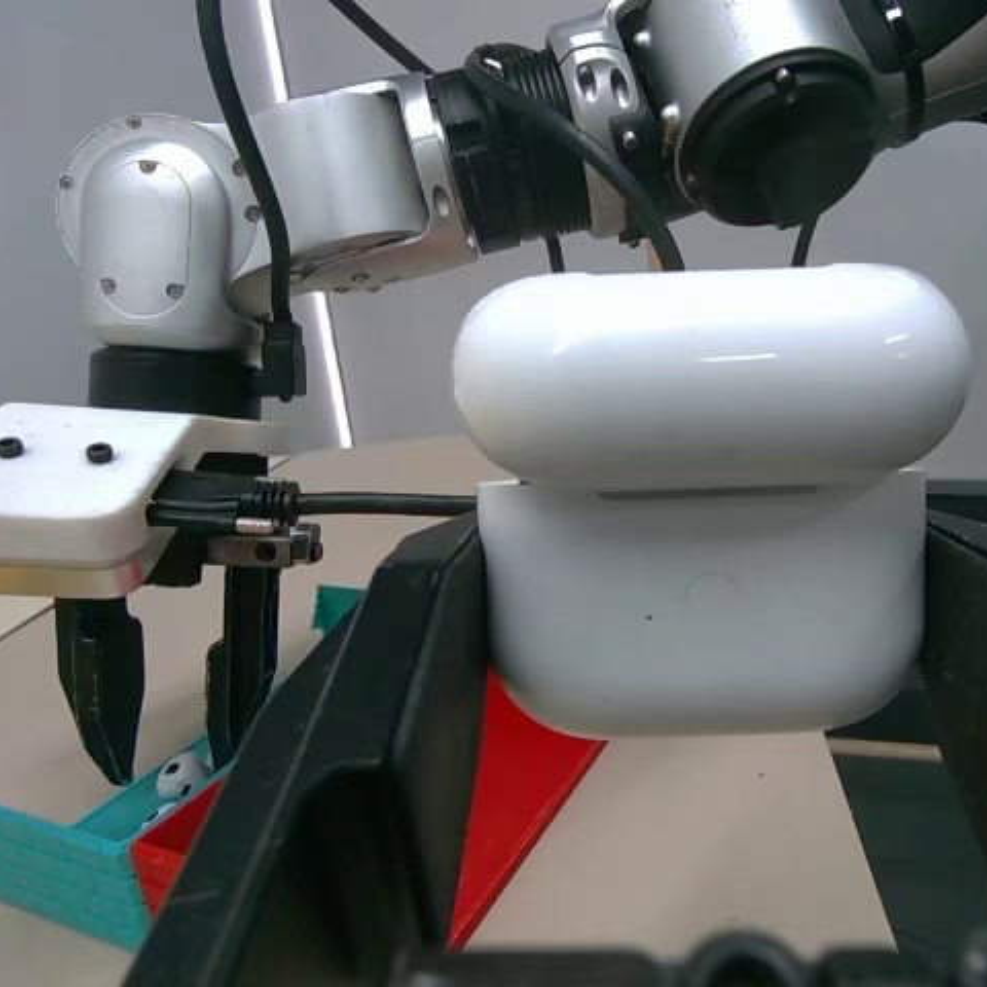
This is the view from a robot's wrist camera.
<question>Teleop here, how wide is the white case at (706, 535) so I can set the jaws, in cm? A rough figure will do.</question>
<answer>~5 cm</answer>
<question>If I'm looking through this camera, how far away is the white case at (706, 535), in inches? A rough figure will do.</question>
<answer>~3 in</answer>
